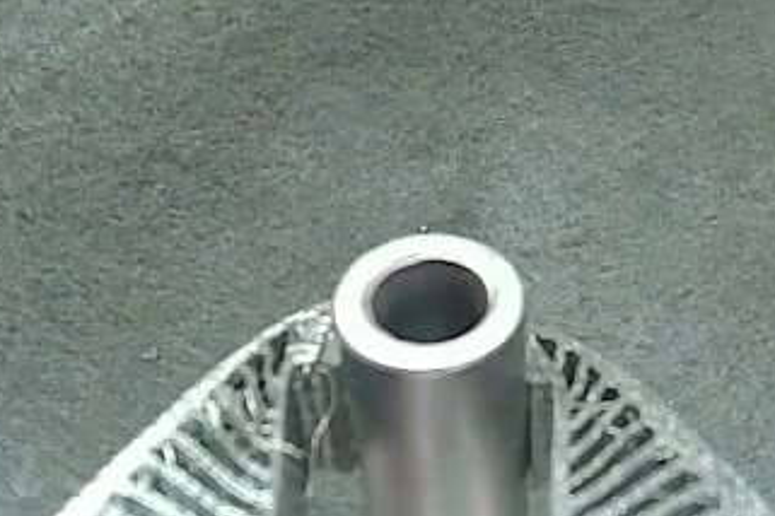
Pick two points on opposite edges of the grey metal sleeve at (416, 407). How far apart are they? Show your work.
Real span ≈ 1.9 cm
Opposite edges: (351, 410), (527, 404)
Span in pixels = √((527 - 351)² + (410 - 404)²) = 176 px
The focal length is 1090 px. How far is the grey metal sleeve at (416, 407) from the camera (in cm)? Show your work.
Depth = focal length · real span / span in pixels = 1090 · 1.9 / 176 = 11.8 cm
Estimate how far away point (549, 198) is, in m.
0.250
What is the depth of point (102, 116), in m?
0.268
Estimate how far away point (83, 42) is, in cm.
27.2
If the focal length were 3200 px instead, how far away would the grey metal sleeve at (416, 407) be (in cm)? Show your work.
Depth = focal length · real span / span in pixels = 3200 · 1.9 / 176 = 34.5 cm
